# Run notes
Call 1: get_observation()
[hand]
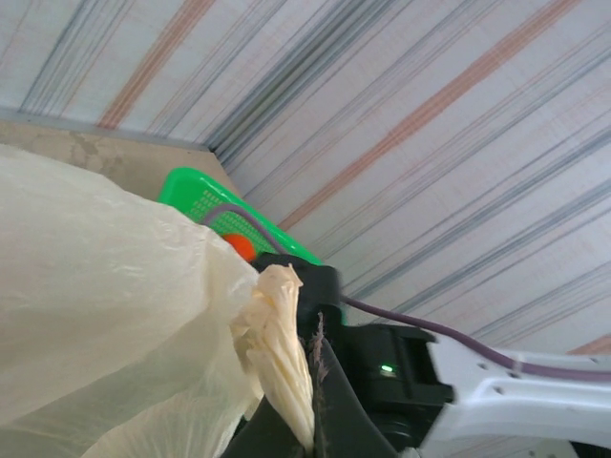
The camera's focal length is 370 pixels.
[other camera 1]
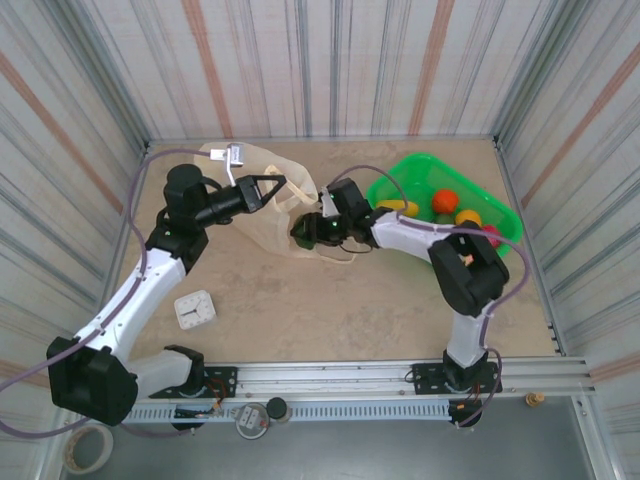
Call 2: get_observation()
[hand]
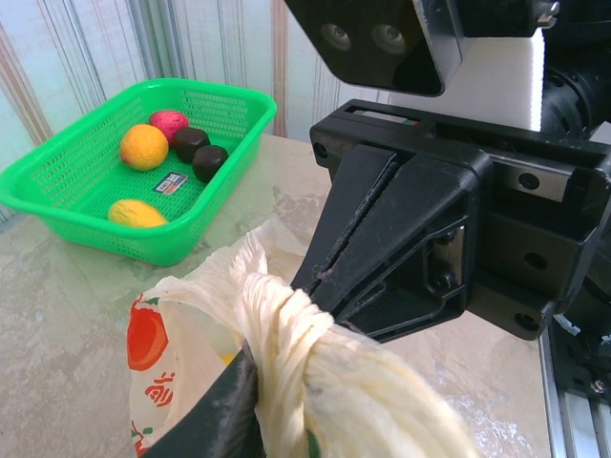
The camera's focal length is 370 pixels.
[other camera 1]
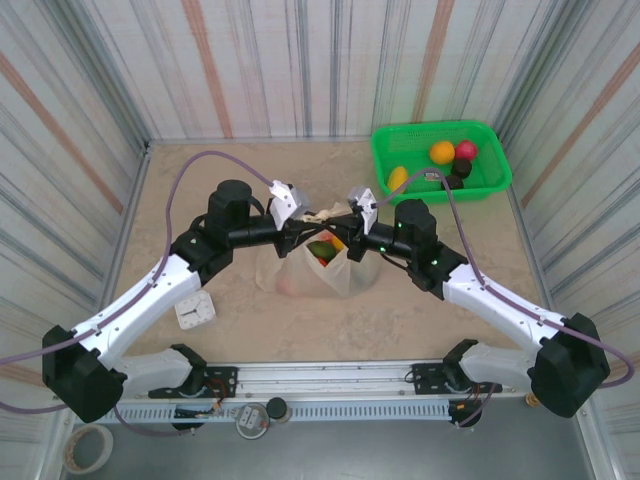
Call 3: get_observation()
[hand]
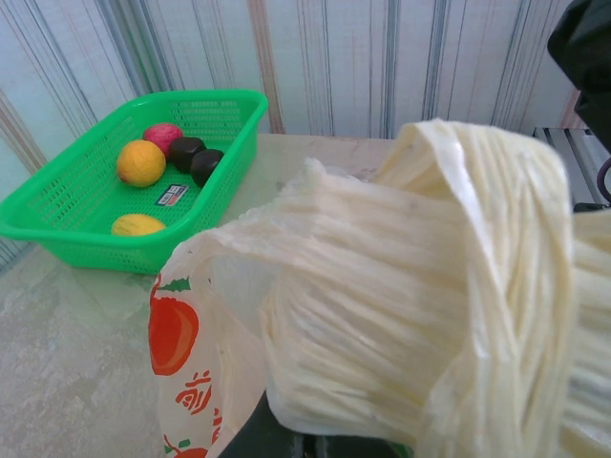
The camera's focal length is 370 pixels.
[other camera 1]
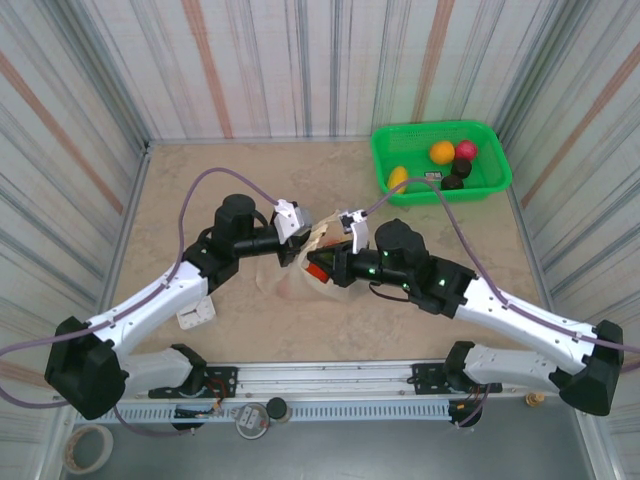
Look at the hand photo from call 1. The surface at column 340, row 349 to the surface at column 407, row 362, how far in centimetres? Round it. 5
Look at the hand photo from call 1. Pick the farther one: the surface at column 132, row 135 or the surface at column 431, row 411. surface at column 132, row 135
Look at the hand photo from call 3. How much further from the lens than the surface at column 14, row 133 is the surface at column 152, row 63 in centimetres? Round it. 20
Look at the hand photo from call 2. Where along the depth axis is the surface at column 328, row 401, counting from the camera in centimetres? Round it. 7
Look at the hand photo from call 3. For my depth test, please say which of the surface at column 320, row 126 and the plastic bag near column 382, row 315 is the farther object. surface at column 320, row 126
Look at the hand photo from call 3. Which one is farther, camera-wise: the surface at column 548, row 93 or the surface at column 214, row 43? surface at column 214, row 43
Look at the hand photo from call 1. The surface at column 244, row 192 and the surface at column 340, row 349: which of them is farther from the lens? surface at column 244, row 192
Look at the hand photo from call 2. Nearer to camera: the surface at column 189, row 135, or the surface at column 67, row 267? surface at column 67, row 267
